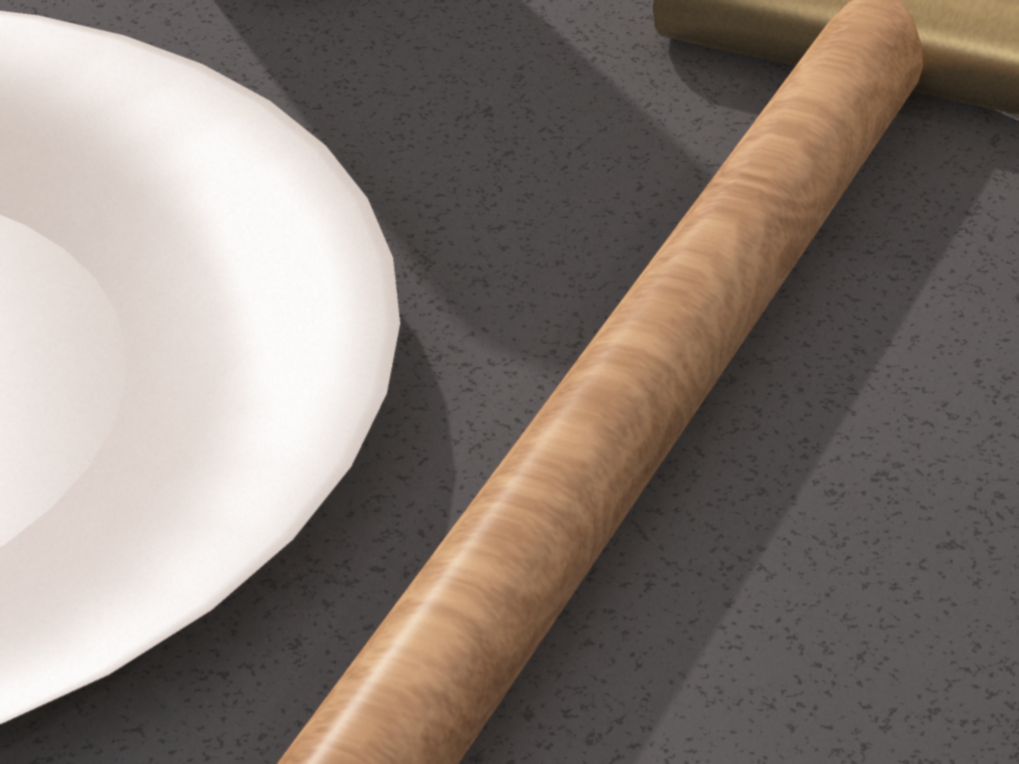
Prompt: Checking: how far is the point at x=21, y=561 from my camera right now?
A. 0.174 metres B. 0.548 metres C. 0.309 metres D. 0.973 metres
Response: B

Prompt: What depth would a depth sensor at the camera report for the point at x=2, y=321?
A. 0.615 metres B. 1.309 metres C. 0.289 metres D. 0.136 metres
Response: A

Prompt: Estimate the camera's range to the point at x=1009, y=553.
A. 1.049 metres B. 0.557 metres
Response: B

Prompt: If you measured from the camera, how much farther would the point at x=176, y=255 be than the point at x=123, y=624?
A. 0.208 metres B. 0.106 metres C. 0.406 metres D. 0.054 metres
Response: B

